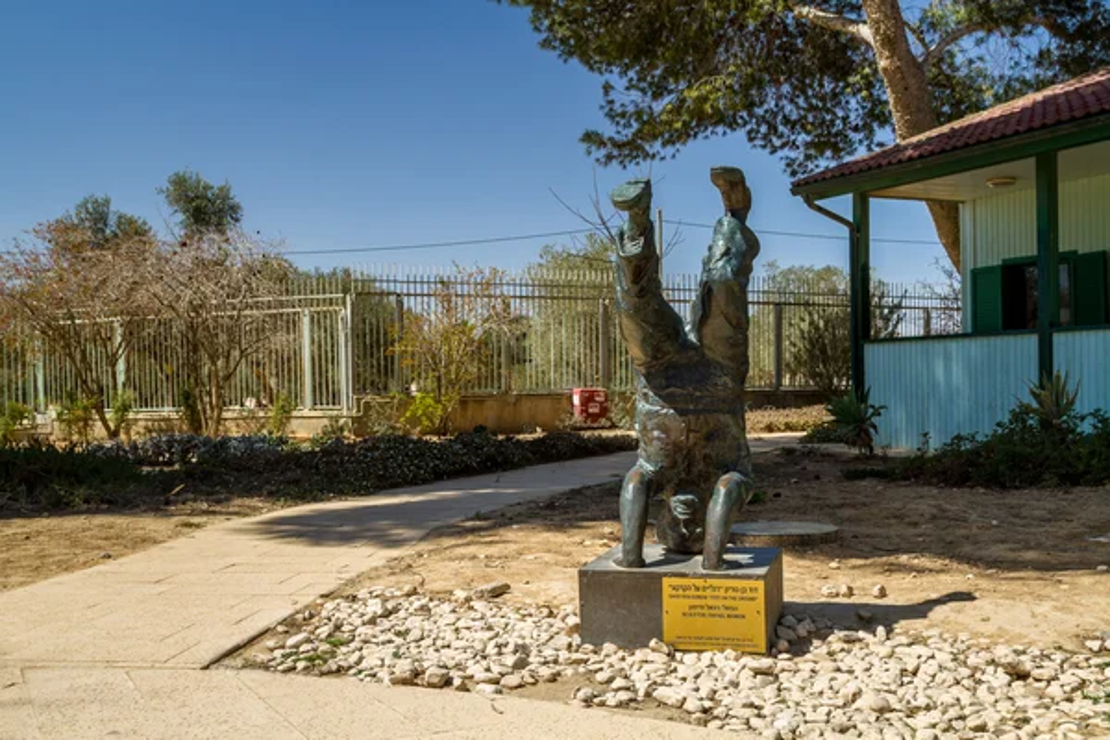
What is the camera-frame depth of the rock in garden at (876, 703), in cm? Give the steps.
Opposite edges: (858, 699), (892, 709)
Real span across the view ≈ 12.5 cm
Span in the image = √((892 − 858)² + (709 − 699)²) = 35 px
Focal length ≈ 1010 px
Depth = focal length × real span ÷ span in the image = 1010 × 12.5 ÷ 35 = 360.7 cm
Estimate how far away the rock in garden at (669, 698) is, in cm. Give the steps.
Opposite edges: (653, 691), (685, 700)
Real span across the view ≈ 12.6 cm
Span in the image = √((685 − 653)² + (700 − 691)²) = 33 px
Depth = focal length × real span ÷ span in the image = 1010 × 12.6 ÷ 33 = 385.6 cm
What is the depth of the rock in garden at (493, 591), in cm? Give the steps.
Opposite edges: (473, 595), (510, 586)
Real span across the view ≈ 21.4 cm
Span in the image = √((510 − 473)² + (595 − 586)²) = 38 px
Depth = focal length × real span ÷ span in the image = 1010 × 21.4 ÷ 38 = 568.8 cm
